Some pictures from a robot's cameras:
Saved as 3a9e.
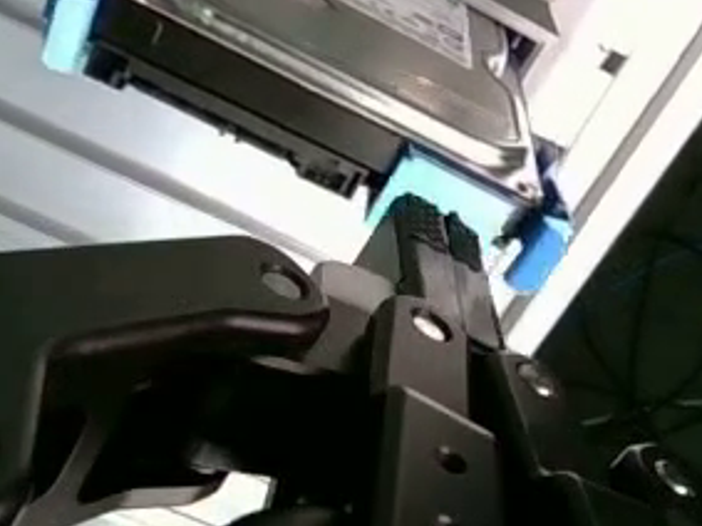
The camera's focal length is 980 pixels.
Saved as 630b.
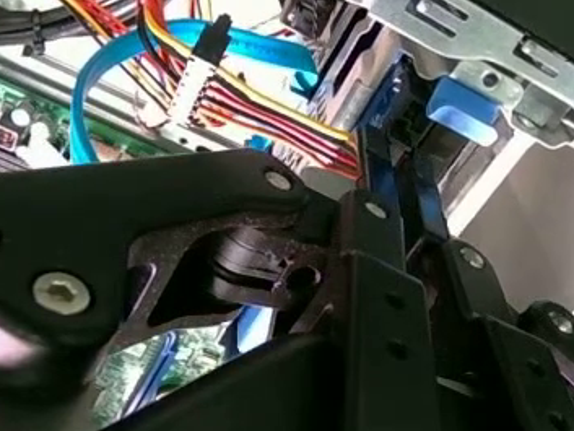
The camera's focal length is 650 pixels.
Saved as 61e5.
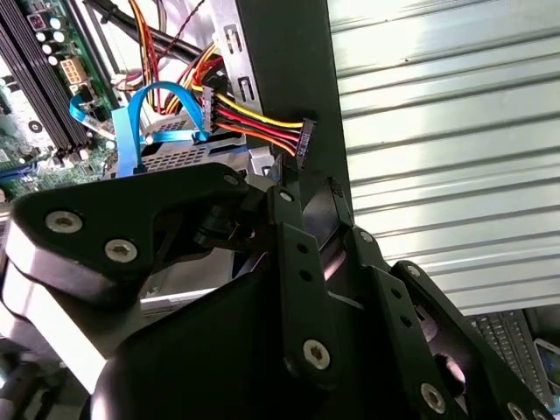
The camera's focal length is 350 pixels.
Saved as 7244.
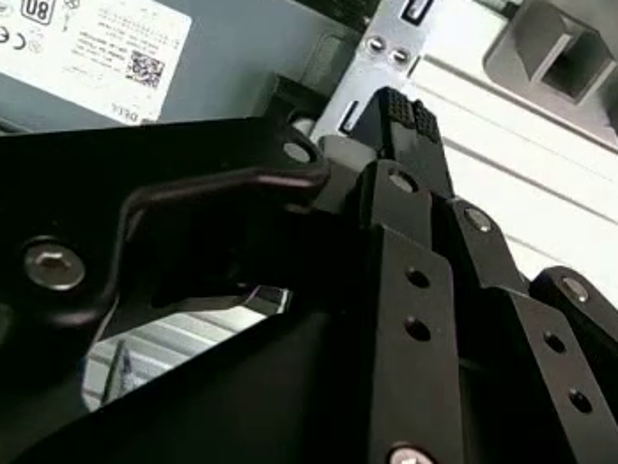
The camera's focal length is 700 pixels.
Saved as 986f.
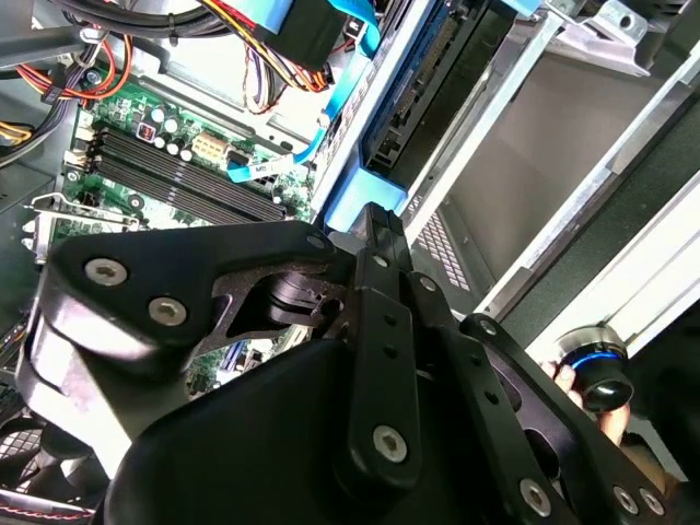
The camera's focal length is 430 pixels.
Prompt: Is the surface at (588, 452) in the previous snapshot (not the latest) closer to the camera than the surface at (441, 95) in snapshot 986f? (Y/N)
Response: Y

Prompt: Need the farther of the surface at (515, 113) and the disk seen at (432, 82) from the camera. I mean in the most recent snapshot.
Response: The surface at (515, 113)

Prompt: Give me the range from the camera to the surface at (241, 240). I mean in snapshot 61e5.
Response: 0.116 metres

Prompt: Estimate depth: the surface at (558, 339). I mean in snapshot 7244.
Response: 0.097 metres

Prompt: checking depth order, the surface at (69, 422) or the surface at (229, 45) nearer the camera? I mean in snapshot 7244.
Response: The surface at (69, 422)

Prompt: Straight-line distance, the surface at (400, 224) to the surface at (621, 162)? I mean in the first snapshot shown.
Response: 0.233 metres

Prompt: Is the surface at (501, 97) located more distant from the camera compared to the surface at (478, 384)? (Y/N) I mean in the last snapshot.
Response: Y

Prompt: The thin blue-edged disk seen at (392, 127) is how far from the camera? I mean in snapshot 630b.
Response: 0.158 metres

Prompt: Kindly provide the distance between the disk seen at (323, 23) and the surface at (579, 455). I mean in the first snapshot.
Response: 0.139 metres

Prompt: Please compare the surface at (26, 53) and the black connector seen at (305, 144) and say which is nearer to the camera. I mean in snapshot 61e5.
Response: The black connector seen at (305, 144)

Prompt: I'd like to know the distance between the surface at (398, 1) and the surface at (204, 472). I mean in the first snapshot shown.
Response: 0.187 metres

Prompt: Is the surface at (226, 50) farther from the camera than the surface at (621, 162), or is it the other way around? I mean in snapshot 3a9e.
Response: The surface at (621, 162)

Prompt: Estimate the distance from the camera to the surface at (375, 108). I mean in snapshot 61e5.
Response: 0.348 metres

